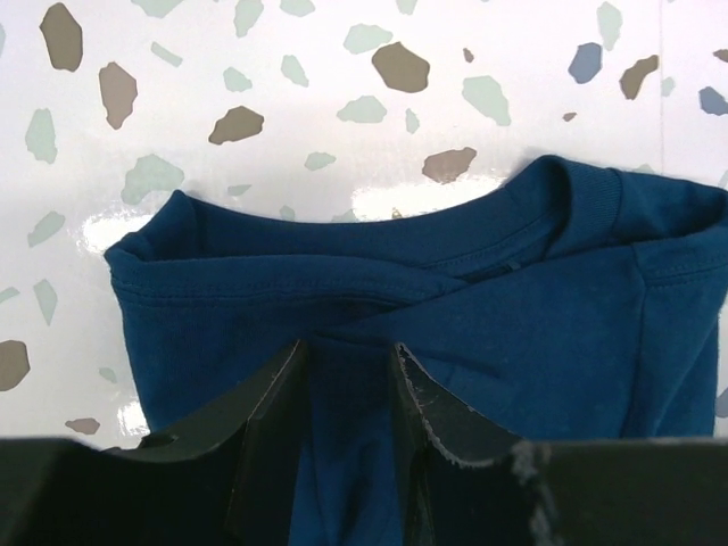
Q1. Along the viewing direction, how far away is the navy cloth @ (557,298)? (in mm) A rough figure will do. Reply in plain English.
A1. It's about 163 millimetres away.

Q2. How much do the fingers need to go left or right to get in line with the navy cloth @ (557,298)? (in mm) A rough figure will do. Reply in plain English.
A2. Roughly 77 millimetres right.

